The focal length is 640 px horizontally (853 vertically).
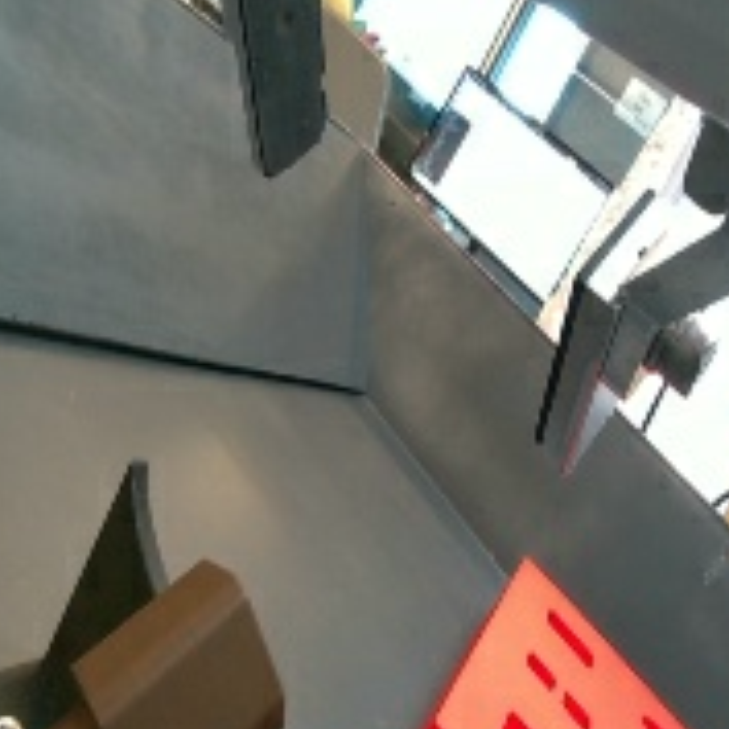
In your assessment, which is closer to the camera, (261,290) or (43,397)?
(43,397)

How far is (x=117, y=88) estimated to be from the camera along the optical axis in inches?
16.79

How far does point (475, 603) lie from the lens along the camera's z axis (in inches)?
19.18

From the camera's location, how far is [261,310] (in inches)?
20.72

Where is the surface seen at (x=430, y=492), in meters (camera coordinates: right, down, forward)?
(0.061, 0.089, 0.590)

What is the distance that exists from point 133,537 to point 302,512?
0.221 meters

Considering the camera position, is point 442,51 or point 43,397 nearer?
point 43,397

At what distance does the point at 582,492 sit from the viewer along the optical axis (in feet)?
1.817

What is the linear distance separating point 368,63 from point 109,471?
1.474 meters

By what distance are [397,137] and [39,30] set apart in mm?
3508

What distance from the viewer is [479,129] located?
2.407 meters

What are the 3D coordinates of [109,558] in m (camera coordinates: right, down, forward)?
(-0.083, 0.047, 0.210)

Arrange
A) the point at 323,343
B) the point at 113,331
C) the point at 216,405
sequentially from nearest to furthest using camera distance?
the point at 113,331 → the point at 216,405 → the point at 323,343

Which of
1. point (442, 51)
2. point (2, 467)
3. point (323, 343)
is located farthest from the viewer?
point (442, 51)

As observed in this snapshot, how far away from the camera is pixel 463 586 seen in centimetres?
49.6

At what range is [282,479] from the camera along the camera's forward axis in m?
0.431

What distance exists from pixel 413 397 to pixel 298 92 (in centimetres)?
48.5

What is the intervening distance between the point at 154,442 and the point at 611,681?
0.307 m

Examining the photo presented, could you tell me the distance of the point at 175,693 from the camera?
0.499ft

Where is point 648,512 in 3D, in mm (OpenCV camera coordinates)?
(240, 94, 530)

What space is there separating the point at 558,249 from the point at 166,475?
80.59 inches

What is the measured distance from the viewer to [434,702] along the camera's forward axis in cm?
36.6

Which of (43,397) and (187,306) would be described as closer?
(43,397)
